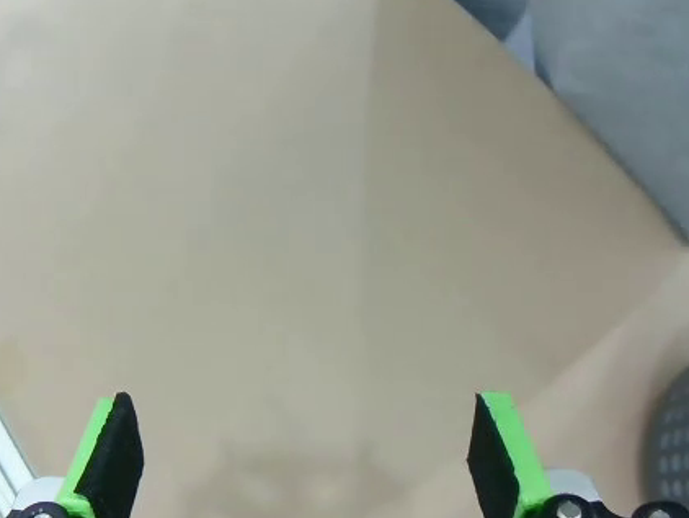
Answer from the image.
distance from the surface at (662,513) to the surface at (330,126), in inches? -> 18.9 inches
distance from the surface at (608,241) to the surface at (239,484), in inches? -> 15.2 inches
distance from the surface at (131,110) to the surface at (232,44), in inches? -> 4.8 inches
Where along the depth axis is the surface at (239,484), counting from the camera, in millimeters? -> 417 millimeters
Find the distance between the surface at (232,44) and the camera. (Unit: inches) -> 21.9 inches
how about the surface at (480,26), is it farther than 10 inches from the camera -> yep
